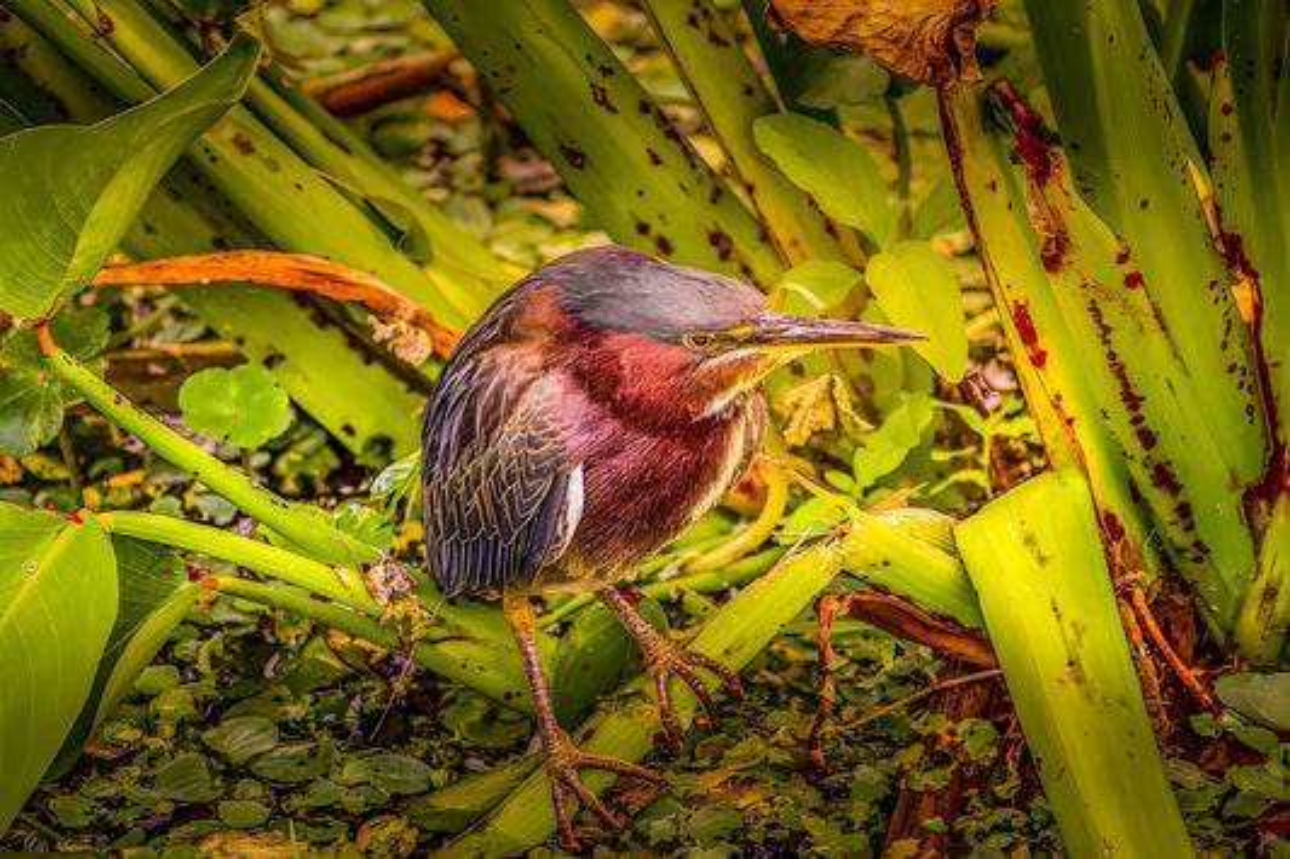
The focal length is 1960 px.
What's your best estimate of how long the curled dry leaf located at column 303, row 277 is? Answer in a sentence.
The longest side of the curled dry leaf located at column 303, row 277 is approximately 0.154 meters.
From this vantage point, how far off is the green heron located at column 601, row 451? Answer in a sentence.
The z-distance from the camera to the green heron located at column 601, row 451 is 0.653 meters.
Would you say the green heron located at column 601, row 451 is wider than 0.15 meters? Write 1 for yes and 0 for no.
0
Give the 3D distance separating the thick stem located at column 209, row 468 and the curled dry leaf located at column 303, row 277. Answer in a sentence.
The distance of the thick stem located at column 209, row 468 from the curled dry leaf located at column 303, row 277 is about 0.127 meters.
